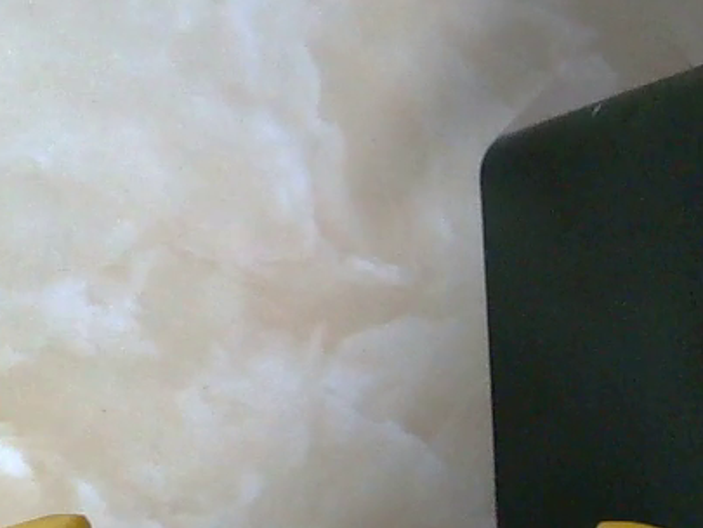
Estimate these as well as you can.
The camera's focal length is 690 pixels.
Question: how far away is the painted box at pixel (x=662, y=367) from the camera in this shot
Report lengths in centimetres. Reply in plain English.
Answer: Somewhere near 12 centimeters.

Question: Which of these is closer to the viewer: point (x=377, y=256) or point (x=92, y=160)? Reply in plain English.
Answer: Point (x=92, y=160) is nearer.

Question: Depth to point (x=242, y=466), please. Report lengths in centimetres. Reply in plain English.
Answer: It's about 14 centimeters away.

